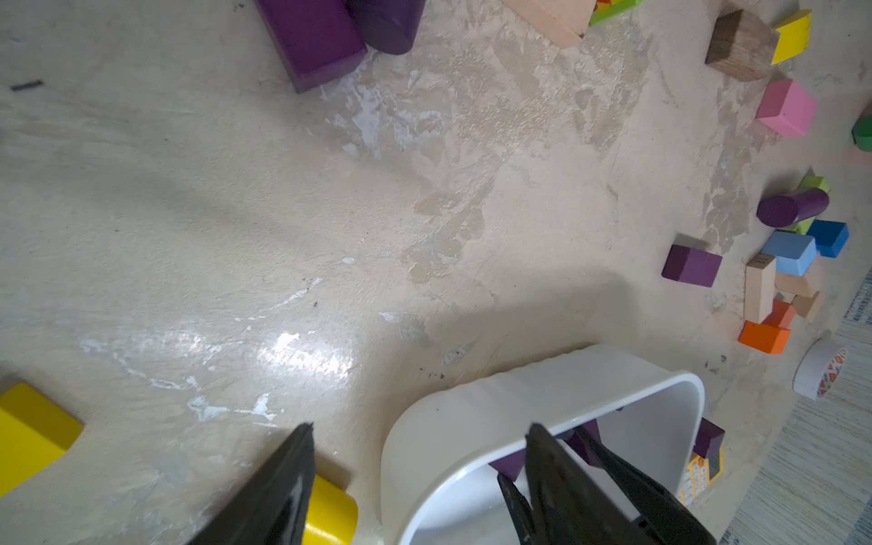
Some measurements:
**To move the purple brick seen at (691, 265) farther from the frame's centre, would a right or left pan of the camera help?**
left

**If you read the photo like a line of English text, does the purple bar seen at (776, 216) come before or after the middle?**
after

**Under the convention that brightness falls off with distance from the lens in a depth image, which object shows up more dimly, the purple bar or the yellow cylinder seen at (331, 519)?**
the purple bar

**Assuming grippers parked at each side edge of the image and the closer one picks things up, will the right gripper pick up the purple brick seen at (691, 265)?**
yes

**If this photo were flipped left to right, which half would the purple bar appear in, left or right?**
left

